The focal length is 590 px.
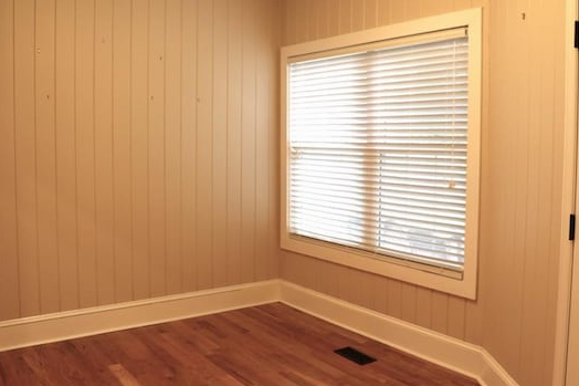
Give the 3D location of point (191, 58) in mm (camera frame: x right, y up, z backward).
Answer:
(-775, 1069, -4641)

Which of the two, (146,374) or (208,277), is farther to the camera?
(208,277)

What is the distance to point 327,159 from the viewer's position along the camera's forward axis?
4653 millimetres

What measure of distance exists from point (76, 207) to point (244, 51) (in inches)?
72.9

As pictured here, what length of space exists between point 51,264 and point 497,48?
10.7ft

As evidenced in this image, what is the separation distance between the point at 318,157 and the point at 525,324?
2.26 metres

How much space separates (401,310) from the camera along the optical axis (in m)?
4.02

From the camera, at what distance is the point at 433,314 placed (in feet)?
12.4

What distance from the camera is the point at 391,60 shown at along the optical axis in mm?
4006

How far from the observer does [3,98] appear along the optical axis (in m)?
3.91

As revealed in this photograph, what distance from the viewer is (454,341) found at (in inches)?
144

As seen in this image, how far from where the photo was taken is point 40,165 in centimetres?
407

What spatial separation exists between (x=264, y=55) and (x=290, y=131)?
2.23 ft

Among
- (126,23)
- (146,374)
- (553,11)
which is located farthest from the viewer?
(126,23)

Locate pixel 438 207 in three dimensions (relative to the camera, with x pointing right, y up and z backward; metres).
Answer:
(0.95, -0.09, -3.73)

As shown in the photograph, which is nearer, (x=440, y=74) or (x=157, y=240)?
(x=440, y=74)

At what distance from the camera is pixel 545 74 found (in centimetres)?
268

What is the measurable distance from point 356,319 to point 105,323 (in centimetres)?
186

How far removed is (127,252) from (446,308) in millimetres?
2364

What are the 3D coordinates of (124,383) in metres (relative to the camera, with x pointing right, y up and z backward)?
(-0.96, -1.11, -3.45)

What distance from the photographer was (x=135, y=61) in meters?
4.39

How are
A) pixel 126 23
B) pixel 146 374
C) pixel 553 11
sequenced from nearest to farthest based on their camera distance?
pixel 553 11
pixel 146 374
pixel 126 23

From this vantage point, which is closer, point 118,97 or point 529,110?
point 529,110
